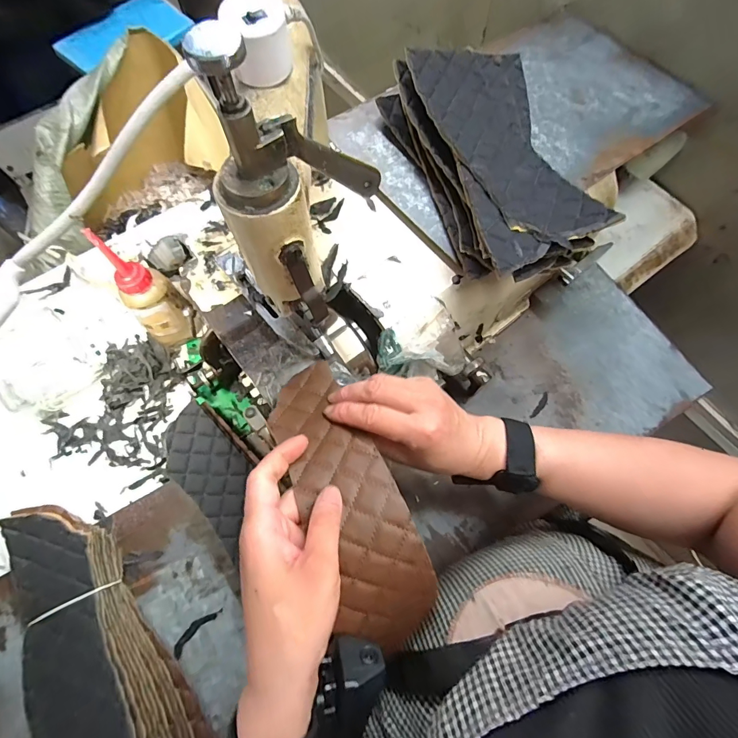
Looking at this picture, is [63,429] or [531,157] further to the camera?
[63,429]

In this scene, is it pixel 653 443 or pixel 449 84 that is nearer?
pixel 653 443

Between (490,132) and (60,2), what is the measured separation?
138.0 centimetres

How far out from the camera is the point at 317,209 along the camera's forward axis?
1.373 feet

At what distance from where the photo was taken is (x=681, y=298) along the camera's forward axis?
2.246 ft

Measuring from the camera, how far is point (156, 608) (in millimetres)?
411

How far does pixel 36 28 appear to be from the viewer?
3.504 feet

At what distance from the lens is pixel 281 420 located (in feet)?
1.036

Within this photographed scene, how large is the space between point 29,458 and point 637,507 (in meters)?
0.618

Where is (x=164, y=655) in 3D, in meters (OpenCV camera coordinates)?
(-0.198, 0.279, 0.386)

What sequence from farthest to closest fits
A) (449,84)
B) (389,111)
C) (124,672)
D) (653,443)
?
1. (389,111)
2. (449,84)
3. (124,672)
4. (653,443)

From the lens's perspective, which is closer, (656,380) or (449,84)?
(449,84)

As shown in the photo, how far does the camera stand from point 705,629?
0.173 m

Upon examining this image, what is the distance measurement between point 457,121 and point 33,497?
1.979 feet

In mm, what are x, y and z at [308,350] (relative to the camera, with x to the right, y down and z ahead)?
(-53, -16, 350)

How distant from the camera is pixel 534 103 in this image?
0.476 metres

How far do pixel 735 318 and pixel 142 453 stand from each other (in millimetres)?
880

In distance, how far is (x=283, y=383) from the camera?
35.2 centimetres

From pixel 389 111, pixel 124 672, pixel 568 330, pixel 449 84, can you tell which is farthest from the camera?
pixel 568 330

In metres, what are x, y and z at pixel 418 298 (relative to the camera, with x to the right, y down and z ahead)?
(0.048, -0.068, 0.382)

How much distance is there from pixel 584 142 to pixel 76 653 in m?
0.718

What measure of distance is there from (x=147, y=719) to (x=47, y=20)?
5.213 feet

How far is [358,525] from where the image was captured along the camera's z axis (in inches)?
10.53
